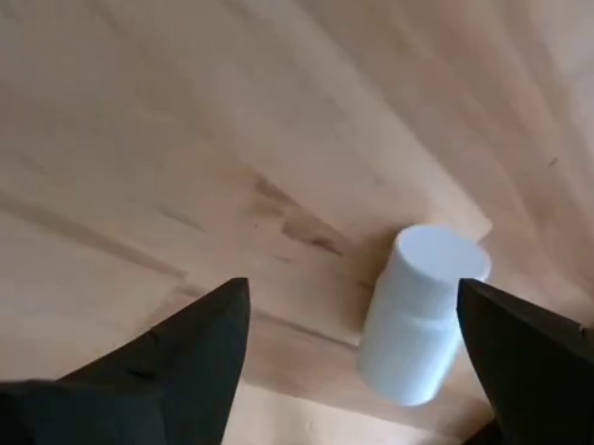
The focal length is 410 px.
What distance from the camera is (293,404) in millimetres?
220

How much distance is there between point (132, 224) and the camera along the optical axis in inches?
5.16

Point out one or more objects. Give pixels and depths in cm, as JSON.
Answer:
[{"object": "smooth white pill bottle", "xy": [422, 315], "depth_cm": 14.0}]

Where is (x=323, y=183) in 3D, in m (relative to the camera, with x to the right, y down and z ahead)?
(0.010, -0.014, 0.144)

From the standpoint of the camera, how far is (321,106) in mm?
127

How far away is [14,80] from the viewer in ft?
0.33

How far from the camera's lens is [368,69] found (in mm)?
124

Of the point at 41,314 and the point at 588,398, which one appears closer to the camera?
the point at 588,398

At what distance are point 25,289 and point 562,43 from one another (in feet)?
0.66

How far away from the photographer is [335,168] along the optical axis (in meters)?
0.14

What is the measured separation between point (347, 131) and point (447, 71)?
0.127 feet

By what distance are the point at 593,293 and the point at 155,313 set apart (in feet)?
0.89

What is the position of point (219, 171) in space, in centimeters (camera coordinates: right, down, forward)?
(-2.4, -1.6, 12.9)

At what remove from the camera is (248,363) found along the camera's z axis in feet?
0.62

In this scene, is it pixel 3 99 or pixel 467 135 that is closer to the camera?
pixel 3 99

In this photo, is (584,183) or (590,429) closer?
(590,429)

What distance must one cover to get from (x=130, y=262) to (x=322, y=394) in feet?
0.45

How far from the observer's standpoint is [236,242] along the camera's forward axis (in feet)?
0.48
